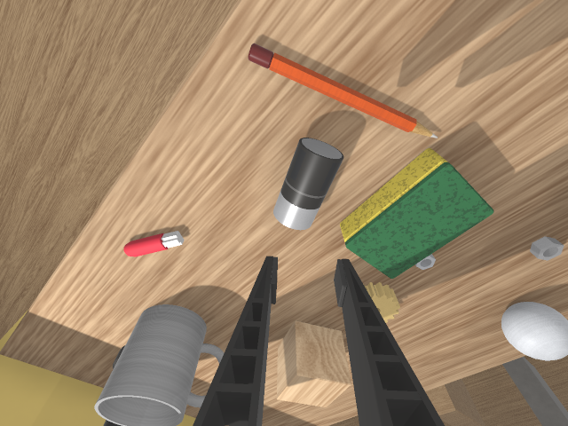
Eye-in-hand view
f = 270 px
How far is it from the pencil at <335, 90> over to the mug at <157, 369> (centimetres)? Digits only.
28.3
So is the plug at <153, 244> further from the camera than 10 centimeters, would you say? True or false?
true
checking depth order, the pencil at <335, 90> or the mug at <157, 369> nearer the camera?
pencil
